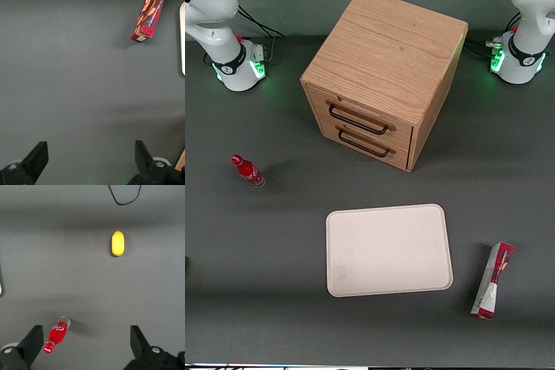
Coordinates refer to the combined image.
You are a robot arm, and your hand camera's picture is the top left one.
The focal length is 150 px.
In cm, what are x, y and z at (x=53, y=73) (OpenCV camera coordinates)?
(-14.3, -7.1, 55.8)

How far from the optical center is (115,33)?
526mm

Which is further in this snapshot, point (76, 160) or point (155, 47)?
point (76, 160)

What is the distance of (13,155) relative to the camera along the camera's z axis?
616mm

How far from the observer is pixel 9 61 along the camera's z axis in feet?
1.843

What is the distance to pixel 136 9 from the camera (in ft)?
1.677

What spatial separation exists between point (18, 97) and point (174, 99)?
1.948ft

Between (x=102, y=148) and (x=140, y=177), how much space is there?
539mm

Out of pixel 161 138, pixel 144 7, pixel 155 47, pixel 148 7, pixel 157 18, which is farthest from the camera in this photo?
pixel 161 138

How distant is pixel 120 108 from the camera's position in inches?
22.18

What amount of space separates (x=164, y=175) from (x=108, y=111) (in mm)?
479

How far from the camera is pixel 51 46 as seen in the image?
21.45 inches

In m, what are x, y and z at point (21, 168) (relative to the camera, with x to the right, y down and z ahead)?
(-0.049, 0.053, 0.105)

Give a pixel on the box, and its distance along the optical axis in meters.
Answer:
(147, 19), 0.419 meters

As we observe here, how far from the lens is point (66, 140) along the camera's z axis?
59.3 cm

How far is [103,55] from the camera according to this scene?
53.9 cm

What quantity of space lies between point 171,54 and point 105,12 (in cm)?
28.0

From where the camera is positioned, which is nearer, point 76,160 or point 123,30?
point 123,30
